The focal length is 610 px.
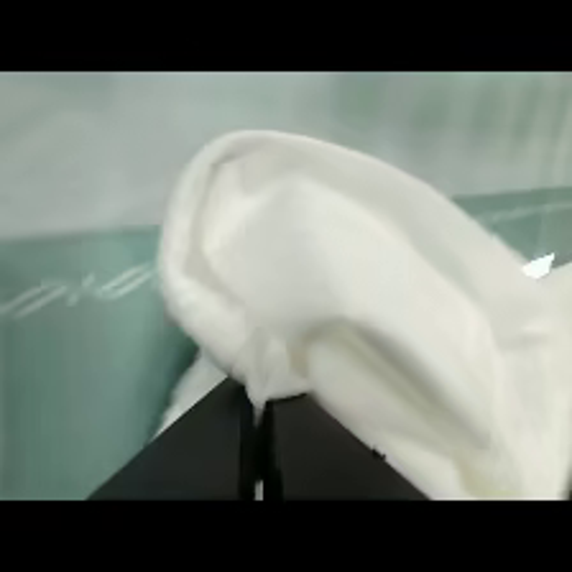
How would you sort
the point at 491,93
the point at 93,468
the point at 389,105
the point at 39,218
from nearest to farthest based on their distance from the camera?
1. the point at 39,218
2. the point at 93,468
3. the point at 389,105
4. the point at 491,93

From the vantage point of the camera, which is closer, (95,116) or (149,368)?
(95,116)

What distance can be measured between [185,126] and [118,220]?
0.131 feet

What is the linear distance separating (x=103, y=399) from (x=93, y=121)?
0.327ft

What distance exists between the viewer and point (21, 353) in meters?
0.19

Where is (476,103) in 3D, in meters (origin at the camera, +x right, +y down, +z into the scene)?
(0.128, -0.118, 0.376)

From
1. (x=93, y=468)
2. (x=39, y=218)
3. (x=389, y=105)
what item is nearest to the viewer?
(x=39, y=218)

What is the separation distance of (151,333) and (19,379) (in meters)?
0.05

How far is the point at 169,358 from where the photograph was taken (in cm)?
24.4

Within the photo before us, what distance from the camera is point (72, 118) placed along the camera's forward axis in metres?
0.18

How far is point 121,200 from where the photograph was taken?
0.20 metres

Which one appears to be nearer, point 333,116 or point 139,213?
point 139,213

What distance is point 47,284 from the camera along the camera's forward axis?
0.631ft

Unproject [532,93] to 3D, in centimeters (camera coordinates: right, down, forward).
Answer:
(19.0, -14.5, 43.9)

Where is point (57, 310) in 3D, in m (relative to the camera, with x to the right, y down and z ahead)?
(-0.068, 0.005, 0.198)

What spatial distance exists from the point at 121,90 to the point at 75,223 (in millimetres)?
43

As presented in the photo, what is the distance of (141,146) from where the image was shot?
0.20m

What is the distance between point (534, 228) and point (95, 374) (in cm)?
44.9

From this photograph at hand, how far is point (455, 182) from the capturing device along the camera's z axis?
39.1 centimetres

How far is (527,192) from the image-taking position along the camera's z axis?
500 millimetres

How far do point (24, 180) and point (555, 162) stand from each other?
48.3 centimetres

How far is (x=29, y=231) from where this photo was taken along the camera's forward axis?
0.595ft

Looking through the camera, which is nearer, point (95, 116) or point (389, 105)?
point (95, 116)
